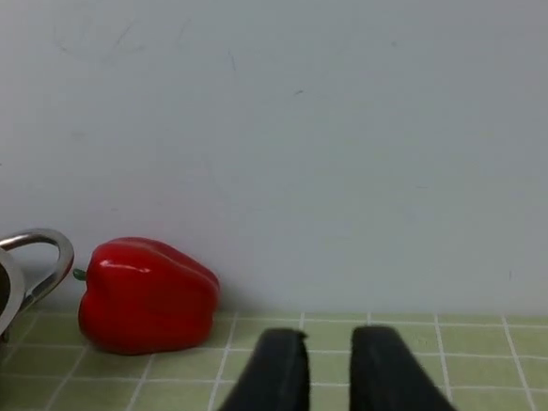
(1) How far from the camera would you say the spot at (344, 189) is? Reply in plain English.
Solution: The camera sees the spot at (344, 189) at a depth of 582 mm.
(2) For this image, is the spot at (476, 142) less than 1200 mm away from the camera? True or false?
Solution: true
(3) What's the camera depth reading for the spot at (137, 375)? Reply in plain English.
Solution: Looking through the camera, the spot at (137, 375) is about 549 mm away.
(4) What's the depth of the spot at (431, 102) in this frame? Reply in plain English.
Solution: Along the camera's viewing axis, the spot at (431, 102) is 552 mm out.
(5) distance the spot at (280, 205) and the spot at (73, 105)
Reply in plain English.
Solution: From the spot at (280, 205) to the spot at (73, 105) it is 156 mm.
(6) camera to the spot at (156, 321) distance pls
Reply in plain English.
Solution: The photo places the spot at (156, 321) at a depth of 560 mm.
